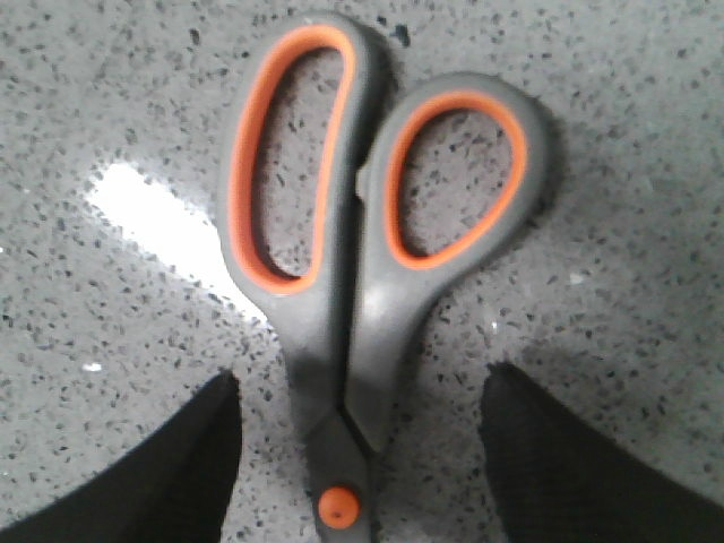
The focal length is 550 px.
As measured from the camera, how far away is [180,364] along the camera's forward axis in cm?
15.2

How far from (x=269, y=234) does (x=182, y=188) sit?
27 millimetres

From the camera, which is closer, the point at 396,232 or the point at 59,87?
the point at 396,232

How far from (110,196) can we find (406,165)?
8.2 centimetres

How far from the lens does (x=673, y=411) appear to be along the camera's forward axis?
0.136 metres

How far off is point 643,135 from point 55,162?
0.155 meters

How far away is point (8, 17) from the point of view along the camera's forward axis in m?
0.156

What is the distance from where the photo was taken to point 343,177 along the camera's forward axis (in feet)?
0.440

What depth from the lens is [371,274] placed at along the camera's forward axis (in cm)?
13.4

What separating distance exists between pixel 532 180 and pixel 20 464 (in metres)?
0.159

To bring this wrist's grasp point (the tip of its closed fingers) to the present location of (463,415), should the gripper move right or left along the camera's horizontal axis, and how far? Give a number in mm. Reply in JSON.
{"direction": "right", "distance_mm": 24}

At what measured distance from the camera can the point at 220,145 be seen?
0.489 ft

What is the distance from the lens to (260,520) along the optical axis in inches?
5.93

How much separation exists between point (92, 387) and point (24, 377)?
2.1 cm

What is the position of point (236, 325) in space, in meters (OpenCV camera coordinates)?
(-0.035, 0.018, 0.150)

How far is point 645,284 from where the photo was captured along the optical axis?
0.448 ft

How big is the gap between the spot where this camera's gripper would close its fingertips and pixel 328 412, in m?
0.024

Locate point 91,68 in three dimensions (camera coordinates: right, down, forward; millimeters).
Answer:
(-75, -52, 153)

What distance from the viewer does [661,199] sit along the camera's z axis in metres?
0.136

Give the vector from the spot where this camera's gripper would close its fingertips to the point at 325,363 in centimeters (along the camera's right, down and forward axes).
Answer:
(-1.1, -0.6, 1.9)

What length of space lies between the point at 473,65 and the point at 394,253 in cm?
5.2

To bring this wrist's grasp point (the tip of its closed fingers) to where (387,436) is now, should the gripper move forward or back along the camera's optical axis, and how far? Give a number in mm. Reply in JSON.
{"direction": "forward", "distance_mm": 22}

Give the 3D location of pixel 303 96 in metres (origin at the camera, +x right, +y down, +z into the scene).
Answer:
(-0.016, -0.043, 0.146)
